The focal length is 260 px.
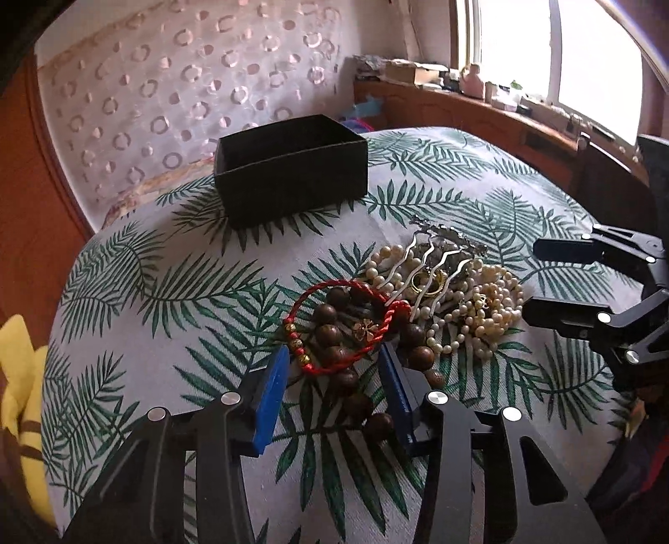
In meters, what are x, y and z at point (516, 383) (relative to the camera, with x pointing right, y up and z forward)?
(0.103, -0.056, 0.111)

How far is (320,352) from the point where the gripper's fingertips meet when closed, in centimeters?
0.9

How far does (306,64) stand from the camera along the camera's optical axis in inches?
55.93

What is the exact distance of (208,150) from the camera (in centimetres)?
160.5

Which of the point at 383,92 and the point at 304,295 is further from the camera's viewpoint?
the point at 383,92

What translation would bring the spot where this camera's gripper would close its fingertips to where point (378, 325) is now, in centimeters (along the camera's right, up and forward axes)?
(2.5, 1.2, 1.0)

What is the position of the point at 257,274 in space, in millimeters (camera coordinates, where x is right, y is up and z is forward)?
(-54, 7, 176)

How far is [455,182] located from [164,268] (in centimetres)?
30.5

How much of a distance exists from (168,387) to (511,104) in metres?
1.660

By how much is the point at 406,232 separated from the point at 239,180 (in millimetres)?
136

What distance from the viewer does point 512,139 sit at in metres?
0.882

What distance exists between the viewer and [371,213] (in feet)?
0.695

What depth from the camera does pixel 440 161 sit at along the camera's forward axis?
0.283 metres

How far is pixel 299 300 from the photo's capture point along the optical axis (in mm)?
151

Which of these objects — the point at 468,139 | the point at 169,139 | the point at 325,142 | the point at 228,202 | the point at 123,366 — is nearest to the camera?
the point at 123,366

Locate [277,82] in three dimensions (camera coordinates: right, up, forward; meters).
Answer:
(-0.425, 1.520, 1.460)

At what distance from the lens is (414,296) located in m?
0.148

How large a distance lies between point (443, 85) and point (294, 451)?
1.952 meters

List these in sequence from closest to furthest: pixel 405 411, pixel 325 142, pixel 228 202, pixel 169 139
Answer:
pixel 405 411 < pixel 228 202 < pixel 325 142 < pixel 169 139

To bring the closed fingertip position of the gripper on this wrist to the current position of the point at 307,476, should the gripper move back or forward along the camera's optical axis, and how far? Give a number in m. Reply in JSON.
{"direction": "back", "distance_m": 0.037}

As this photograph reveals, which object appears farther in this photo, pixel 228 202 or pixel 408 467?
pixel 228 202

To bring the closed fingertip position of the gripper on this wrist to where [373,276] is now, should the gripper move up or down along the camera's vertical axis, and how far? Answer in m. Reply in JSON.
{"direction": "up", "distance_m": 0.040}

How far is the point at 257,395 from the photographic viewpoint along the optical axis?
0.077 meters

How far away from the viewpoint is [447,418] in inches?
2.48

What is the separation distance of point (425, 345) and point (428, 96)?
167.5 cm

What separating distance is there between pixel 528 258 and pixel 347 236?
15.5cm

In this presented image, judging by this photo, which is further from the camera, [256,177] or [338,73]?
[338,73]
